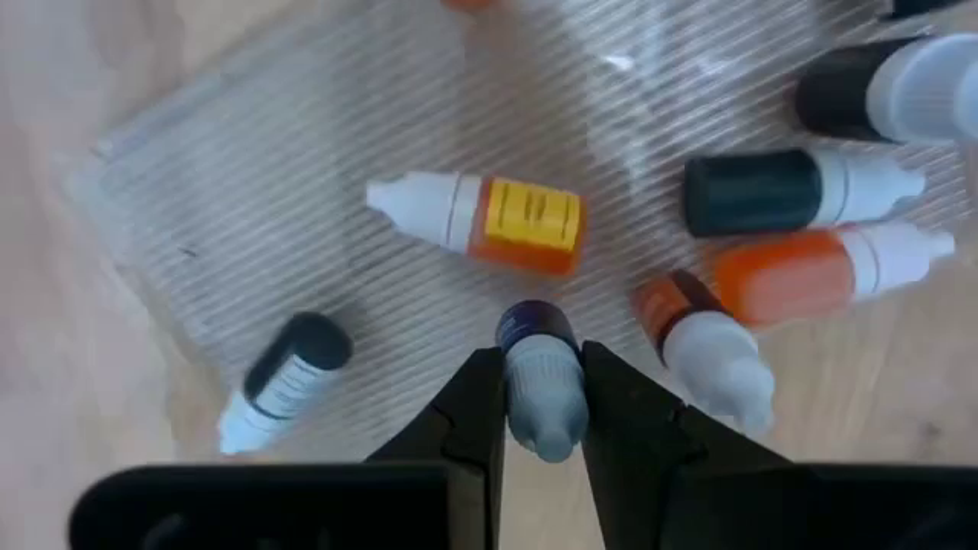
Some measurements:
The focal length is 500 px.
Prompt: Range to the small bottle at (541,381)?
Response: 8.5 cm

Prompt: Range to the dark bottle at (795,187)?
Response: 10.4 cm

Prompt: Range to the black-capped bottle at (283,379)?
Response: 12.8 cm

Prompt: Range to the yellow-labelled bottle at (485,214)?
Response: 11.1 cm

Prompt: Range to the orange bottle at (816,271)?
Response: 10.9 cm

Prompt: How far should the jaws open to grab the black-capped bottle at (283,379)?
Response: 1.8 cm

